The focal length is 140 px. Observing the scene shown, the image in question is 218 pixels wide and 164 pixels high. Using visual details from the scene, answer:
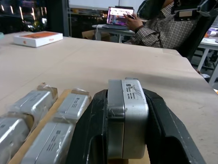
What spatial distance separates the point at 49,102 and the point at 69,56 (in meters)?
0.29

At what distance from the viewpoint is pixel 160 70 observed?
382 mm

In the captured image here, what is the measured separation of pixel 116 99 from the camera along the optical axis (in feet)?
0.25

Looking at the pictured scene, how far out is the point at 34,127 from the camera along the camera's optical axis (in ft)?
0.43

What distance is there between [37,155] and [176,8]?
10.03 inches

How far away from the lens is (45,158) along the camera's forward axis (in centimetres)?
8.9

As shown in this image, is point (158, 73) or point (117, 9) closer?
point (158, 73)

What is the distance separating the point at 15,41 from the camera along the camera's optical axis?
49.9cm

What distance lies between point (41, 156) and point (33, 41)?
0.49m

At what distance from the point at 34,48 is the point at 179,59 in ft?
1.74

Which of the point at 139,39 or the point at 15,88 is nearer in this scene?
the point at 15,88

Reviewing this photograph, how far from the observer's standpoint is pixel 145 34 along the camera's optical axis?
86.1 centimetres

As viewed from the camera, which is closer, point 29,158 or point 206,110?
point 29,158

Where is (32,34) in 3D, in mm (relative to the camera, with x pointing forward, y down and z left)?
(555, -195, 311)

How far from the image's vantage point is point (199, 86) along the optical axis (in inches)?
12.27

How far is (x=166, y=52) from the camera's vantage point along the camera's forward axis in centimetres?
58.3

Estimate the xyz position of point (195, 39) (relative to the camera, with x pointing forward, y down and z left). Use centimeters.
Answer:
(78.8, -24.7, -51.2)

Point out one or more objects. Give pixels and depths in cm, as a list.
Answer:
- laptop (118, 16): 141.0 cm
